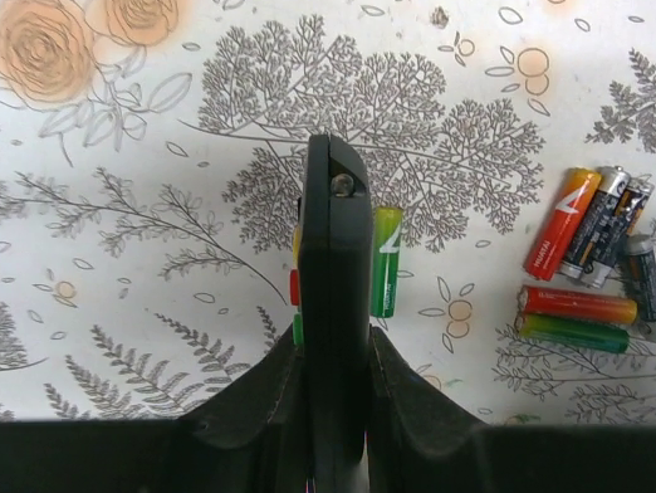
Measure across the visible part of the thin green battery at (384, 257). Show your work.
Physical size ≈ 4.3 cm
Edge pixels: (380, 317), (389, 207)
Apparent size = √((389 − 380)² + (317 − 207)²) = 110 px
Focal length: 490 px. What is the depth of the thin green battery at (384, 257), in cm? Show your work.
Depth = focal length × physical size ÷ apparent size = 490 × 4.3 ÷ 110 = 19.2 cm
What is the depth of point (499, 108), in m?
0.179
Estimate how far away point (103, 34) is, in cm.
17.7
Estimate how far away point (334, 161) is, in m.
0.103
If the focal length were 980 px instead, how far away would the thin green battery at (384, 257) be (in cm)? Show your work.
Depth = focal length × physical size ÷ apparent size = 980 × 4.3 ÷ 110 = 38.3 cm
